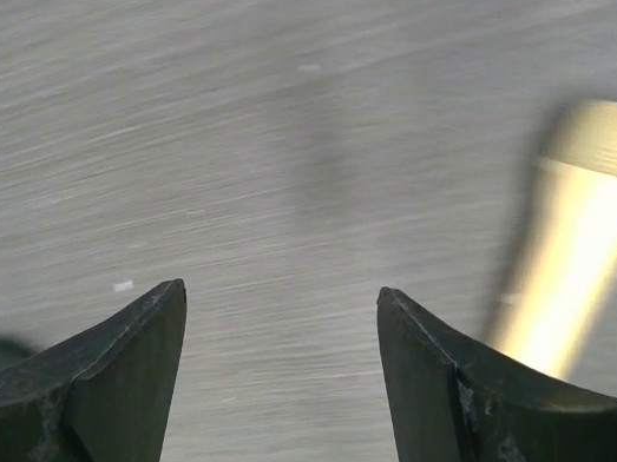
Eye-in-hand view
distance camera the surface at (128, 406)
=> ~3.8 inches
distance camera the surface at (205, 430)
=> ~12.8 inches
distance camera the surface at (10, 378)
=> ~3.0 inches
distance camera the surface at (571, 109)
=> ~9.9 inches
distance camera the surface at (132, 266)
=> ~12.3 inches
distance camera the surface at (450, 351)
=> ~3.7 inches
